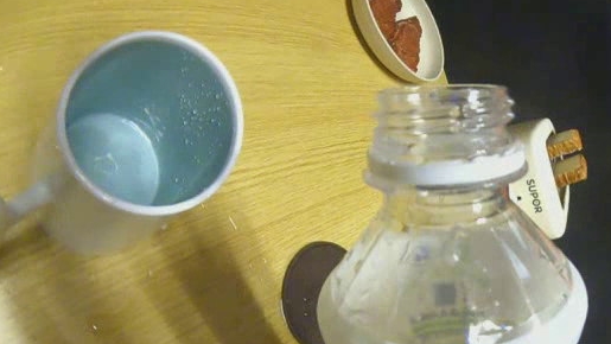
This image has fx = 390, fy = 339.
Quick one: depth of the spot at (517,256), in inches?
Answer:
Depth: 2.6 in.
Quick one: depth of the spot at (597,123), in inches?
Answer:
Depth: 18.7 in.
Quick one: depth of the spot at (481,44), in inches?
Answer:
Depth: 23.9 in.
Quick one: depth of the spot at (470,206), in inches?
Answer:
Depth: 2.7 in.
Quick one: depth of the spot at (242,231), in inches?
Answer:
Depth: 11.0 in.
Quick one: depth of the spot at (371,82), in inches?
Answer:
Depth: 18.6 in.
